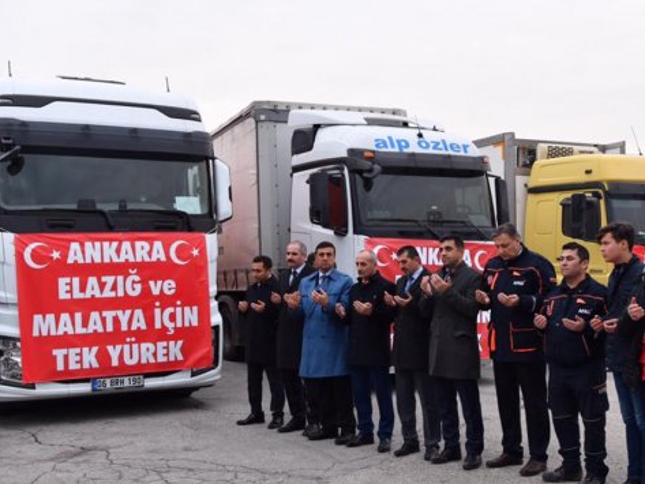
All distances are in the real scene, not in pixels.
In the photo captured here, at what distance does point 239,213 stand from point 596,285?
7.39 metres

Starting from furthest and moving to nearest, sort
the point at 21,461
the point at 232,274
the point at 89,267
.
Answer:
the point at 232,274 → the point at 89,267 → the point at 21,461

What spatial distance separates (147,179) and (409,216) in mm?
3030

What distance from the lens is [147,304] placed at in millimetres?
9420

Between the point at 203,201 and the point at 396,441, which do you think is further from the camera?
the point at 203,201

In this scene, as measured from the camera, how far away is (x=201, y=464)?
23.6ft

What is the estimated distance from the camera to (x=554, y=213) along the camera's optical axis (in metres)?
12.5

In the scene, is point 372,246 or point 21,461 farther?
point 372,246

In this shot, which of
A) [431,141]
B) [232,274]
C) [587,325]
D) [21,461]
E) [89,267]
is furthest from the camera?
[232,274]

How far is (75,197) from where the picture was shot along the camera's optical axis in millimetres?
9237

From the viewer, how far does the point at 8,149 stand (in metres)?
8.99

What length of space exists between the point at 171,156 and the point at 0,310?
2.40 meters

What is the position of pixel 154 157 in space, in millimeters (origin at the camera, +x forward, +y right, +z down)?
(9666, -1828, -922)

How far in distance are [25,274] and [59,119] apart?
169 centimetres

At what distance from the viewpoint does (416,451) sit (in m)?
7.40

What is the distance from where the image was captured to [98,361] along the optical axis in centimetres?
916

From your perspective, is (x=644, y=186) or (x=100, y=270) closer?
(x=100, y=270)

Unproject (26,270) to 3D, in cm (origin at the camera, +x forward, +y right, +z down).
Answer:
(888, -296, 29)

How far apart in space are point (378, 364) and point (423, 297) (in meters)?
0.83

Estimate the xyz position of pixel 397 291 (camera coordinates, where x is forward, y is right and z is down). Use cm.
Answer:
(753, 65, 43)

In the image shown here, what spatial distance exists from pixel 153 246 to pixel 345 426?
298cm

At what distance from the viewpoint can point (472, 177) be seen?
35.6 feet

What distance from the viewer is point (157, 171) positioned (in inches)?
381
